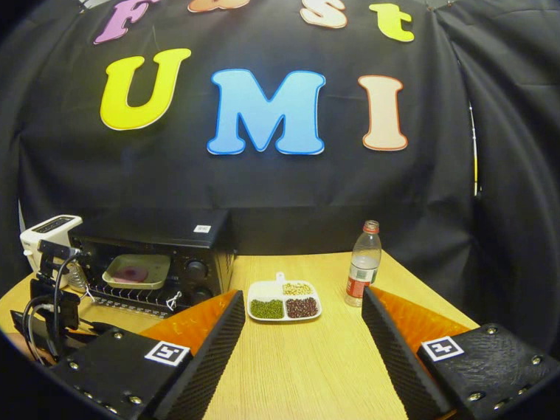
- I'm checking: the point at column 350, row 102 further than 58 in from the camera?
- Nope.
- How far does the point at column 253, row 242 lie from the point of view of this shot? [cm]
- 77.1 cm.
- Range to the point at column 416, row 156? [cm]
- 71.6 cm.
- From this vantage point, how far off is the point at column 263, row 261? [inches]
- 28.6 in.
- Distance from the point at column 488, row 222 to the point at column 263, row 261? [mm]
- 851 mm.
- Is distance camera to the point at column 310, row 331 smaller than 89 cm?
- Yep.
